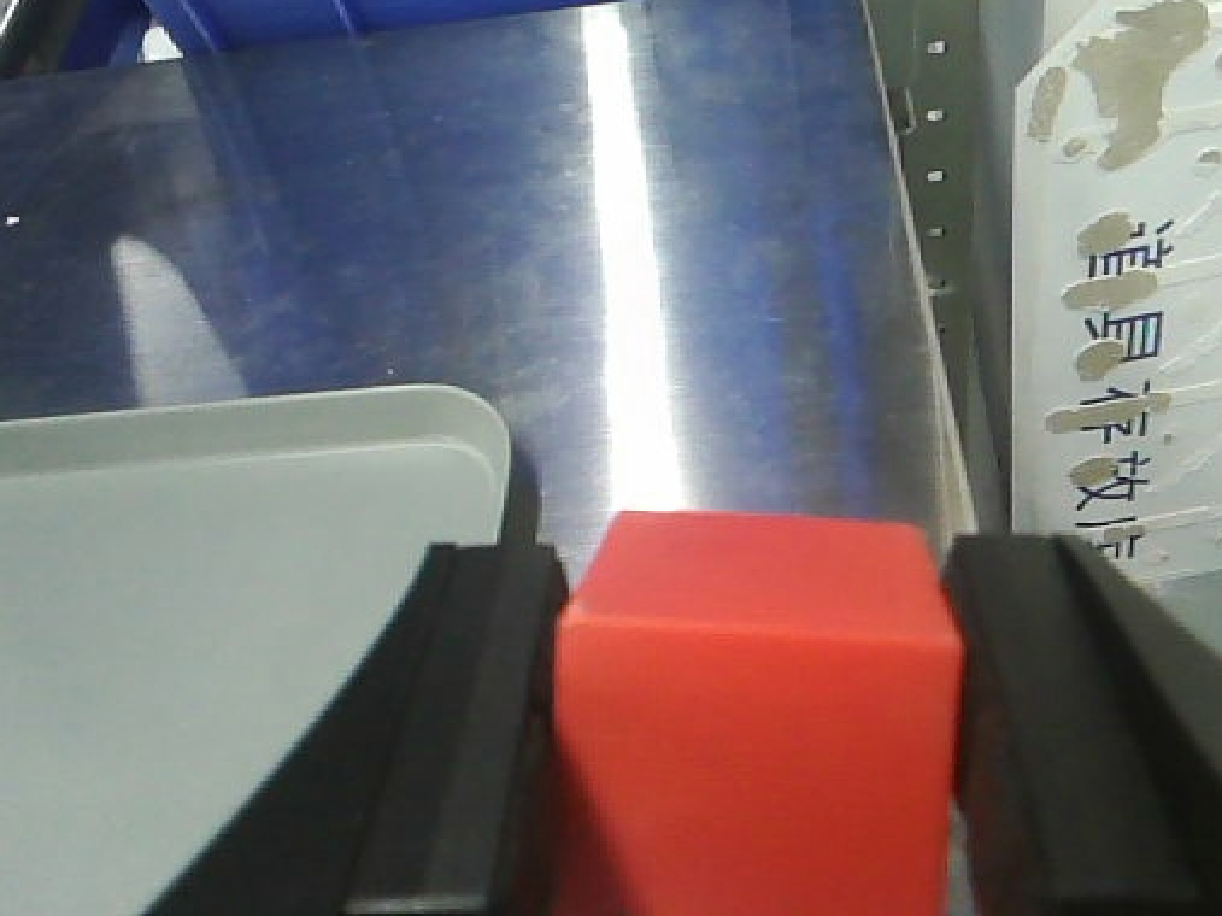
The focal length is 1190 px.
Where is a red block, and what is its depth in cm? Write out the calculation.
Position in the image: (760, 668)
Edge pixels: (557, 714), (955, 714)
Size in pixels = 955 - 557 = 398 px
True size ~ 3.2 cm
Distance from the camera = focal length * true size / size in pixels = 1190 * 3.2 / 398 = 9.6 cm
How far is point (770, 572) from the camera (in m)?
0.106
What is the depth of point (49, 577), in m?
0.346
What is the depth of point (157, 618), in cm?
33.3
